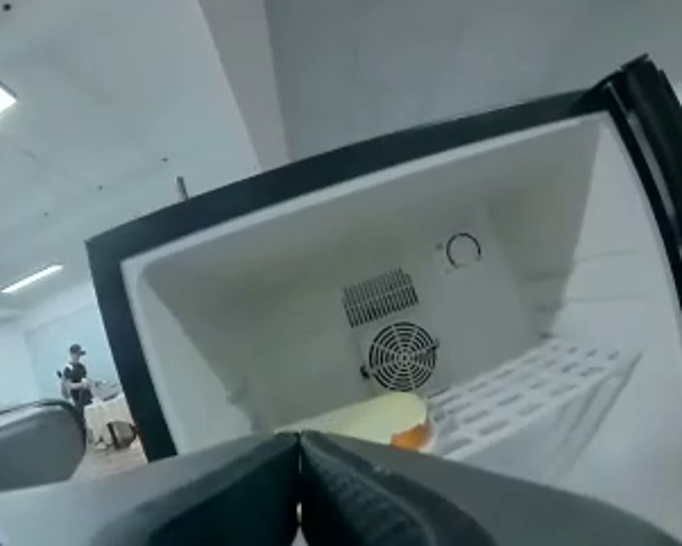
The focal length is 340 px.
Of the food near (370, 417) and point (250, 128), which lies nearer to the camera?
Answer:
the food near (370, 417)
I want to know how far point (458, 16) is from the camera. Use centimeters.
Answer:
275.6 centimeters
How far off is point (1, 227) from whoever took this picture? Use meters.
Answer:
3.098 meters
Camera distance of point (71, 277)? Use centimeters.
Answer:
423.4 centimeters
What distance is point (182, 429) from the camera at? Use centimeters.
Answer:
17.2 centimeters
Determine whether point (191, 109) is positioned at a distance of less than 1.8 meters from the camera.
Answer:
no
